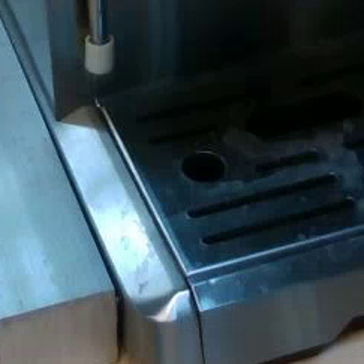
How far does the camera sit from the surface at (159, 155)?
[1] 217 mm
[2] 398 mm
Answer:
[2]
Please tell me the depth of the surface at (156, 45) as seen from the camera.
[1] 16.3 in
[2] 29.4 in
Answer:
[1]
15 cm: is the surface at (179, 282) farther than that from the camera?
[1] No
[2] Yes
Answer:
[2]
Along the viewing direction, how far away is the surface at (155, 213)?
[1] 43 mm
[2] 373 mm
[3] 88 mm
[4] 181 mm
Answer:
[2]
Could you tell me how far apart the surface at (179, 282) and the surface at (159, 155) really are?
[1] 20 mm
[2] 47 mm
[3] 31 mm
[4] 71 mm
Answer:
[4]
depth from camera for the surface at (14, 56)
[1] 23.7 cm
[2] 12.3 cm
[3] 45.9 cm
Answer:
[3]
